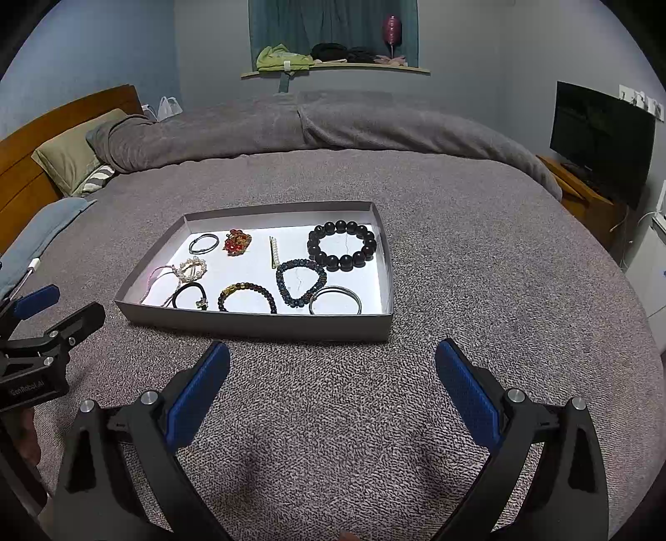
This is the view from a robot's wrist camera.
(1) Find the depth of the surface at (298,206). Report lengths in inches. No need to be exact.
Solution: 13 inches, roughly.
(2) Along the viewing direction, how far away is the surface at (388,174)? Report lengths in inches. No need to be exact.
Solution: Close to 19 inches.
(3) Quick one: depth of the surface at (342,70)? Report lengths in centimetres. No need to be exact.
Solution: It's 166 centimetres away.
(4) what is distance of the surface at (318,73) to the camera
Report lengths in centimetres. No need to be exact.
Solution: I'd say 169 centimetres.
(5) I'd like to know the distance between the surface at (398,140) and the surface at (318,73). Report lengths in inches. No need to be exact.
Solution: Estimated: 68 inches.
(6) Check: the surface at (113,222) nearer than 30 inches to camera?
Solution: yes
